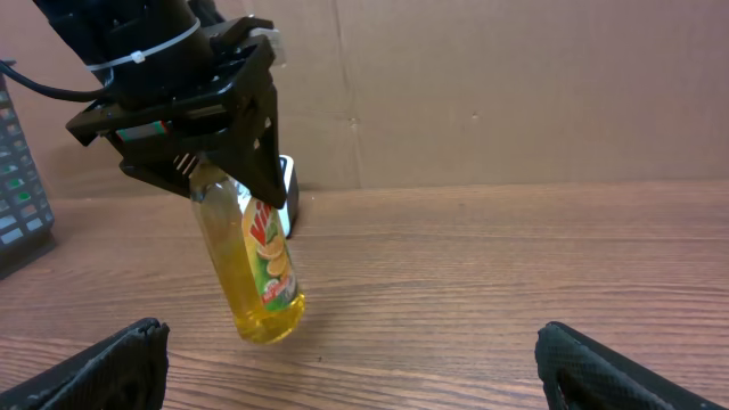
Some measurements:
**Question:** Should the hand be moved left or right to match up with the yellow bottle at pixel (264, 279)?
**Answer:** Left

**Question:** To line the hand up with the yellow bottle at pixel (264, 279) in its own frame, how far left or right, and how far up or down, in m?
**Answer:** Left by 0.066 metres, down by 0.080 metres

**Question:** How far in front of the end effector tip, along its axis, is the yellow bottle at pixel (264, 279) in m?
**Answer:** 0.135 metres

